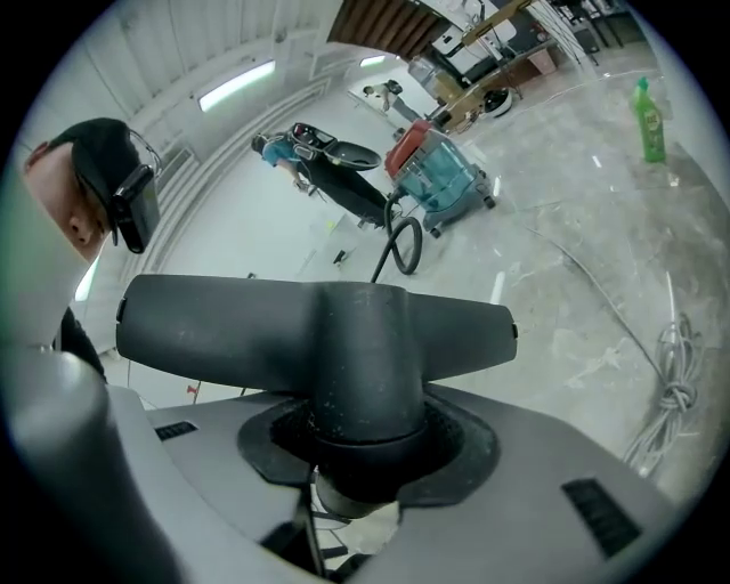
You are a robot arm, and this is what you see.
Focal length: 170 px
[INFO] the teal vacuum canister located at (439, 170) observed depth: 570 millimeters
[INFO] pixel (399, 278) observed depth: 894 millimeters
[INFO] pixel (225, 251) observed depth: 2272 millimeters
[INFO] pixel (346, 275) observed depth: 2019 millimeters
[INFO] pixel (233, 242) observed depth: 2307 millimeters
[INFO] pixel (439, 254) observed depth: 721 millimeters
